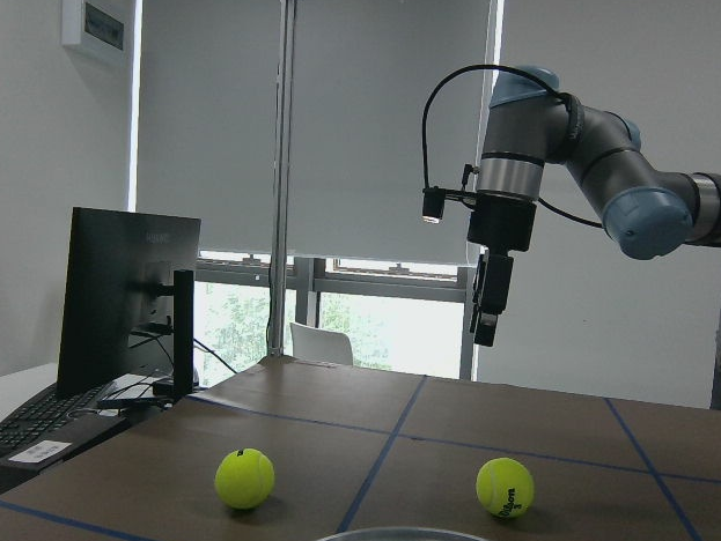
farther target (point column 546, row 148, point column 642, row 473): Point column 642, row 473.
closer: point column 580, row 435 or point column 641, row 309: Point column 580, row 435.
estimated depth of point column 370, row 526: 24 inches.
